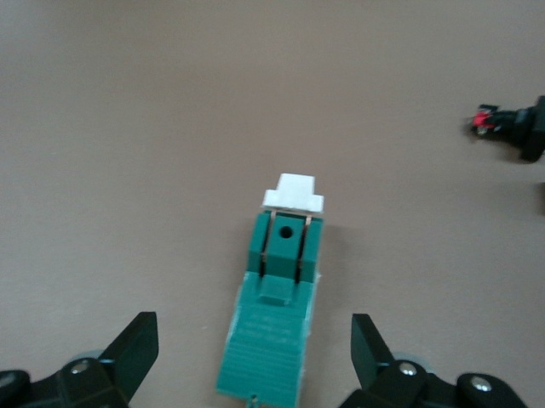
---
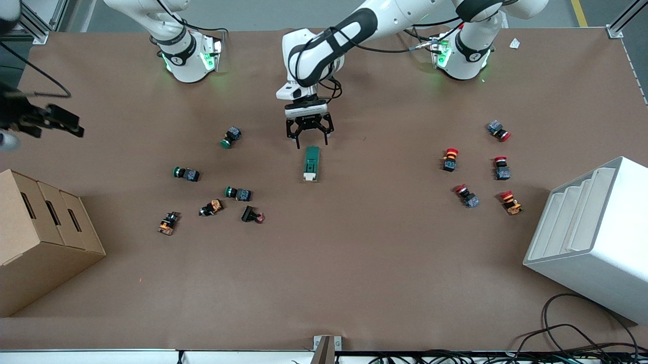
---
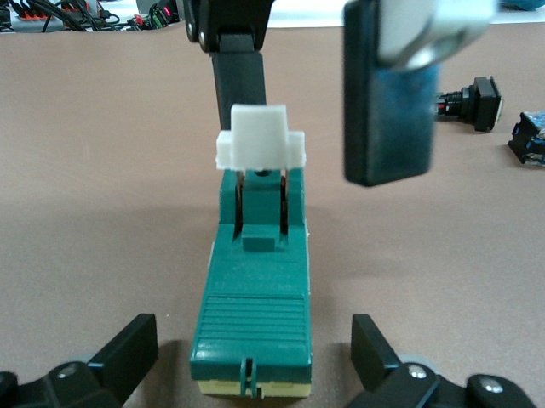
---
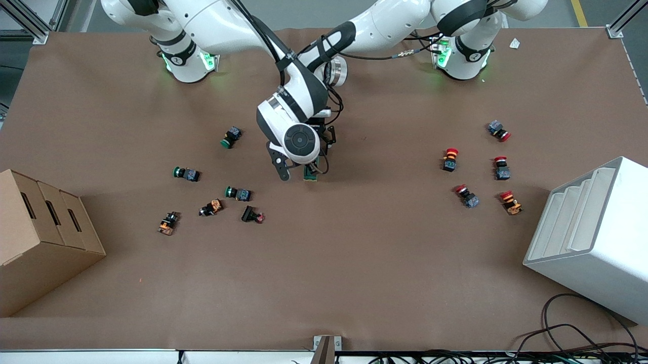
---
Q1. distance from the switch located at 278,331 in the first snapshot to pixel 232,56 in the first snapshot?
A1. Straight line: 33.2 centimeters.

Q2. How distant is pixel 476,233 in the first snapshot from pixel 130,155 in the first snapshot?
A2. Looks like 30.3 centimeters.

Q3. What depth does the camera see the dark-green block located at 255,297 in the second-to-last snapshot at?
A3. Estimated at 13.1 centimeters.

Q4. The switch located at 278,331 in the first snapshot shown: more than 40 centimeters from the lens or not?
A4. no

